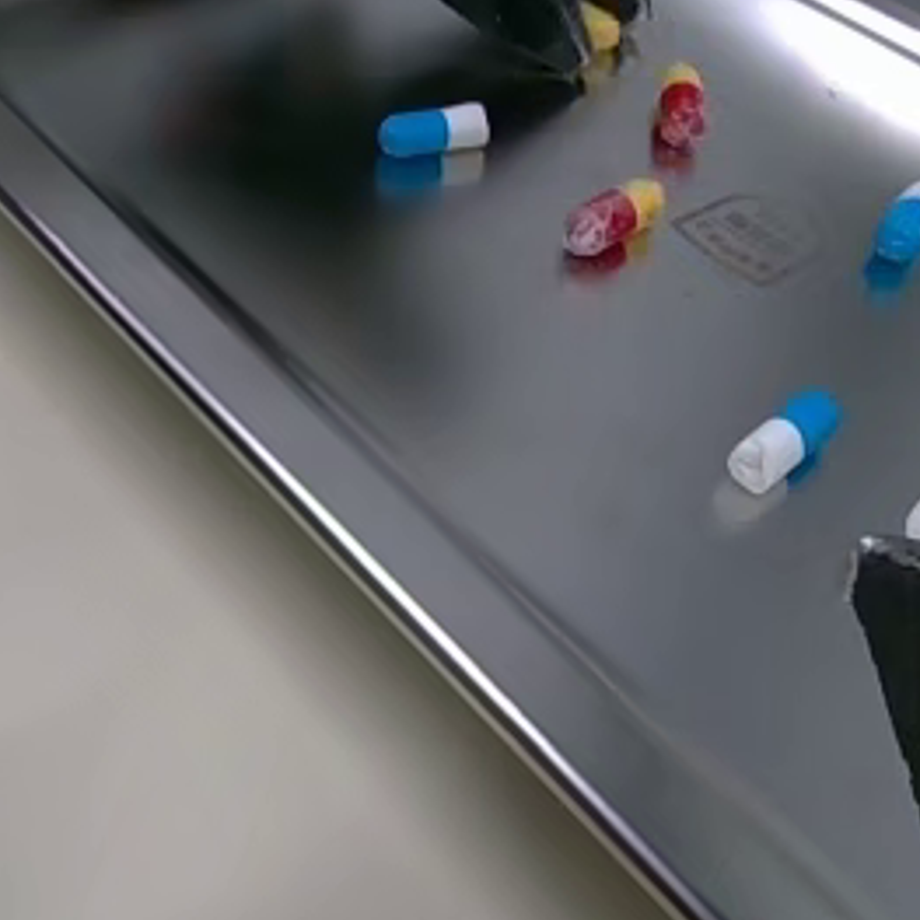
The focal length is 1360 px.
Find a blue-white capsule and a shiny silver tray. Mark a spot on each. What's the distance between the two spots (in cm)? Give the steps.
Blue-white capsule: pixel (418, 134), depth ~ 23.1 cm
Shiny silver tray: pixel (162, 57), depth ~ 25.2 cm
Difference across the image ~ 4.9 cm
Depth difference = 25.2 - 23.1 = 2.1 cm
Straight-line distance = sqrt(difference across the image**2 + depth difference**2) = sqrt(4.9**2 + 2.1**2) = 5.3 cm
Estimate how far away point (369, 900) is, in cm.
13.7
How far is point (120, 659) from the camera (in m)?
0.16
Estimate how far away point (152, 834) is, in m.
0.14
